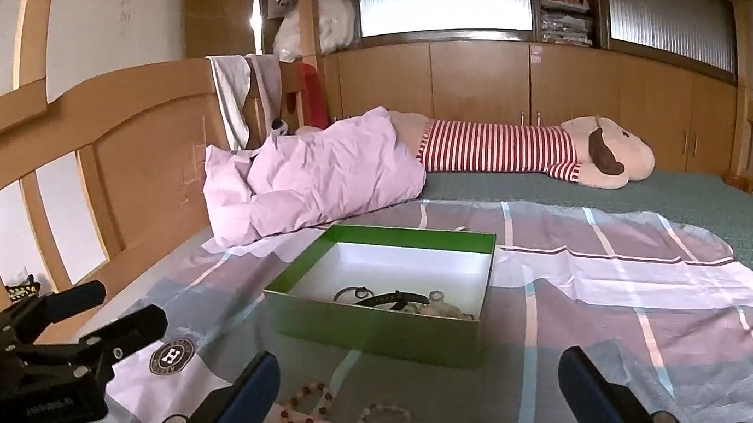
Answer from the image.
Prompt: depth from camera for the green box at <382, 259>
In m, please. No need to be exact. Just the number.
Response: 0.57

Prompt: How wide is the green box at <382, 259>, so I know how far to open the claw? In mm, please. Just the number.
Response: 292

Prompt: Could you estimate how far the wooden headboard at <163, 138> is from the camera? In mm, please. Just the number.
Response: 561

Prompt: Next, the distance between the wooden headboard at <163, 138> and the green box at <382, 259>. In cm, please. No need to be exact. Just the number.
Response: 58

